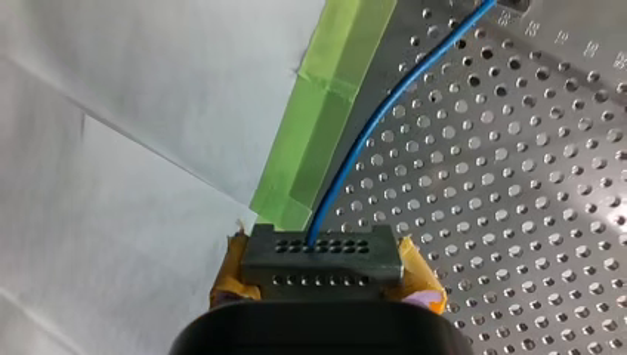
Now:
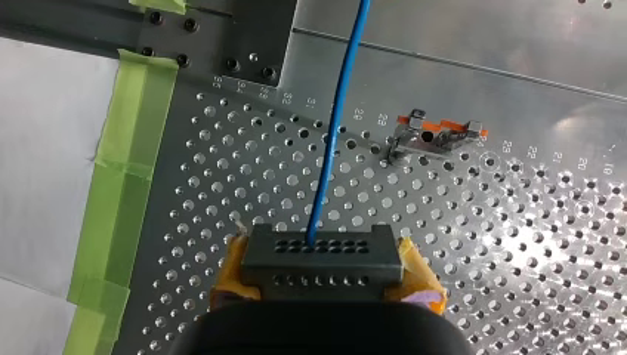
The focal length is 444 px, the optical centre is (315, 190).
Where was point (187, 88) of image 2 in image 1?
[412, 1]
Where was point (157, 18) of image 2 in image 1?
out of view
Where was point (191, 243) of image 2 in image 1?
[383, 175]
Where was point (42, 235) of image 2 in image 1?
[235, 140]
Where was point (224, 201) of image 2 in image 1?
[428, 138]
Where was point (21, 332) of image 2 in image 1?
[202, 227]
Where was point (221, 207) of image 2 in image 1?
[423, 144]
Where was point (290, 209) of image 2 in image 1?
[504, 159]
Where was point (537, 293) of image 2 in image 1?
out of view
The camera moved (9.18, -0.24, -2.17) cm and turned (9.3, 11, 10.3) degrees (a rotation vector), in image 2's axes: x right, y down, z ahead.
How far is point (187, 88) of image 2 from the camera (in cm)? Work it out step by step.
In image 1: (412, 1)
Lens distortion: small
Corrected for the turn = (412, 1) rotated by (-9.3, -11, -10.3) degrees = (296, 78)
Shift in x = 296 - 187 = 109 px
Pixels from centre = 296 - 315 = -19 px
Depth = (focal length * move right - pixels from centre * move ahead) / shift = (444 * 9.18 - (-19) * (-2.17)) / 109 = (4075.92 - 41.23) / 109 = 4034.69 / 109 = 37.0 cm
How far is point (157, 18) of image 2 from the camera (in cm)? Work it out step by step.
In image 1: out of view, so can't triangulate
Estimated depth ~ 37.1 cm
